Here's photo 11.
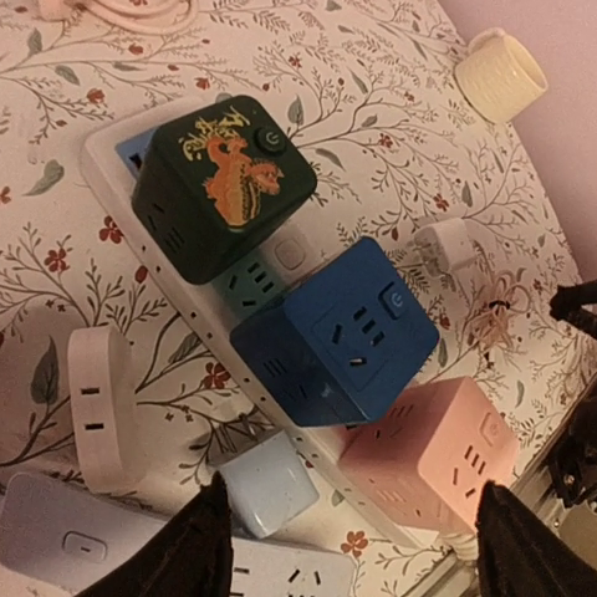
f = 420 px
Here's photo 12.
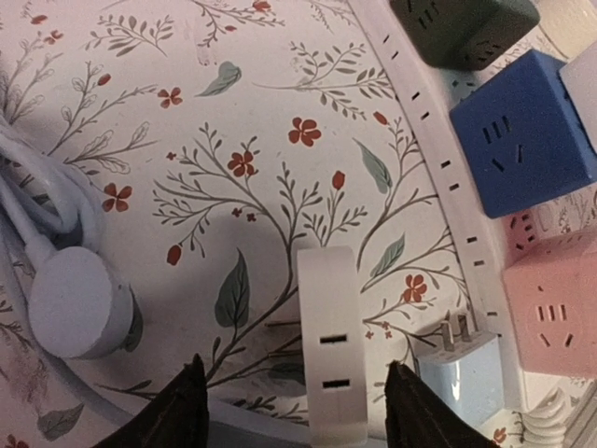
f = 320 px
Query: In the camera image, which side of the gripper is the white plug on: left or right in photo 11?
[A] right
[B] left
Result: [A] right
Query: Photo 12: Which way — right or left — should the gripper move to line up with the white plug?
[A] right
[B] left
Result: [B] left
